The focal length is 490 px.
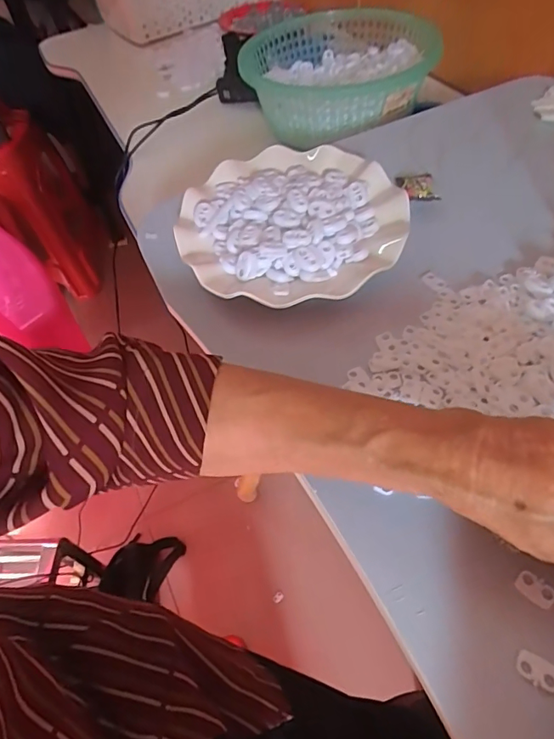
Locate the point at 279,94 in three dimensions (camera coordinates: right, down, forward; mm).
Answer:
(2, -308, 547)

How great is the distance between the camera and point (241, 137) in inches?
26.99

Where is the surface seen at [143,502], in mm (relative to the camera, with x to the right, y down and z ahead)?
(-285, 283, 1039)

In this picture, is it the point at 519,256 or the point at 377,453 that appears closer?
the point at 377,453

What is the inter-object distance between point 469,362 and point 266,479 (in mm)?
756

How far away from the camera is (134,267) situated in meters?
1.72

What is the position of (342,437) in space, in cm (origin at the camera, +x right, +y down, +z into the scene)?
(3.1, 3.2, 22.9)

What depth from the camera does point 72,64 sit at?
1038mm

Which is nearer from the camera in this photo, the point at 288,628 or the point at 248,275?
the point at 248,275

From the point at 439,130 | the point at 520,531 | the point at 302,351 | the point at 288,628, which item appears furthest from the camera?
the point at 288,628

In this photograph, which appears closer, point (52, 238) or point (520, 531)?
point (520, 531)

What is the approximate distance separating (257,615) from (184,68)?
95.4 cm

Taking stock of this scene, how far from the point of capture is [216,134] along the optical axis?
2.302 feet

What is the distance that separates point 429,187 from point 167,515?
0.88 metres

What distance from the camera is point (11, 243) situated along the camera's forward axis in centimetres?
108.5

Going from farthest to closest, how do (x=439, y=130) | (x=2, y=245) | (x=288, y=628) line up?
(x=2, y=245) → (x=288, y=628) → (x=439, y=130)

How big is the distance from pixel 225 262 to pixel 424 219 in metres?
0.17

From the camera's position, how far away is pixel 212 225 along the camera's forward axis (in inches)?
15.46

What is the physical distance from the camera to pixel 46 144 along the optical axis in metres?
1.86

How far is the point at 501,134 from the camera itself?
468 millimetres

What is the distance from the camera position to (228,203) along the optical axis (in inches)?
15.83

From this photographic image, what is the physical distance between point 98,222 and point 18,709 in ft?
5.36

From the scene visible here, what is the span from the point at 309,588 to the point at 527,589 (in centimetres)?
74.0
